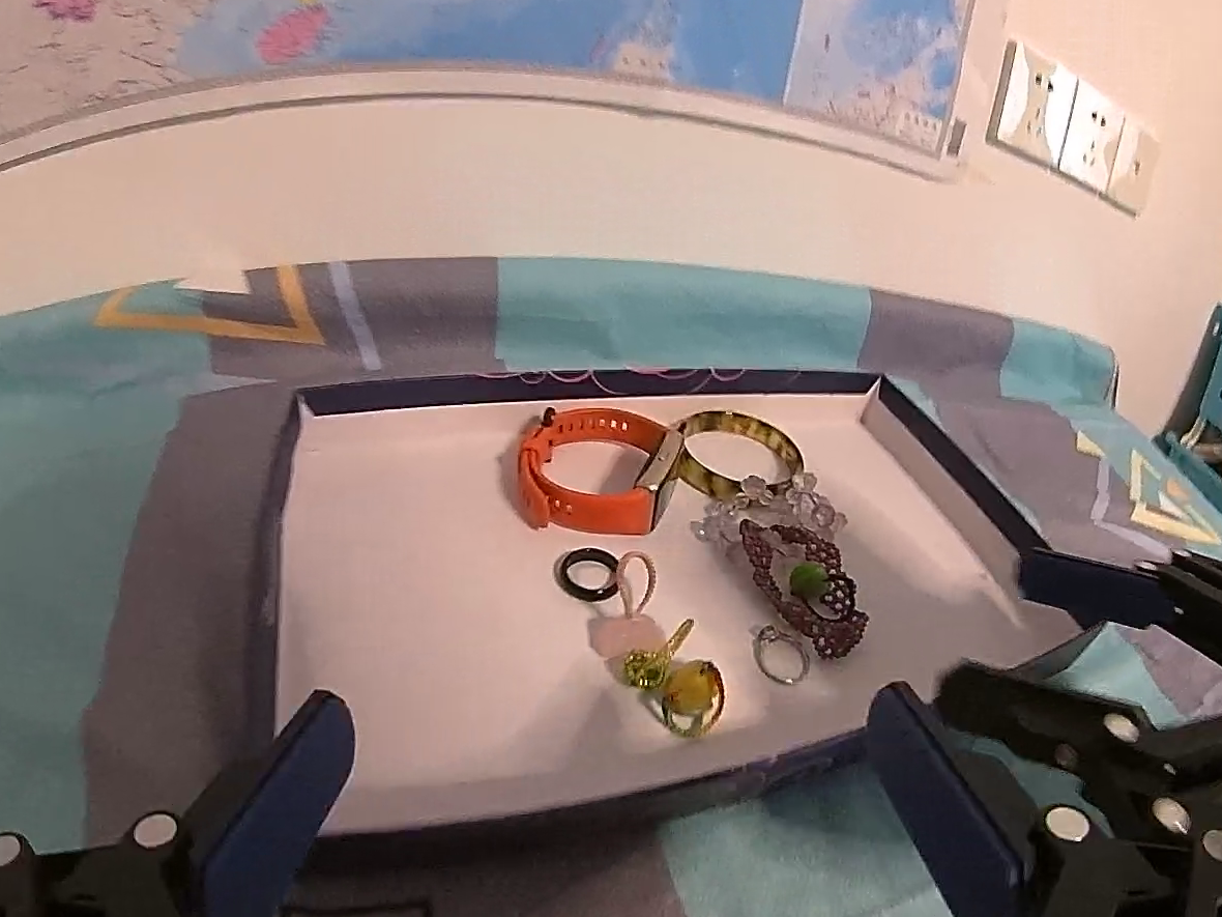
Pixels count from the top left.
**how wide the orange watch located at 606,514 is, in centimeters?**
6.2 centimeters

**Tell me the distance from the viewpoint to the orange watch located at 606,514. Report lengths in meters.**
0.240 meters

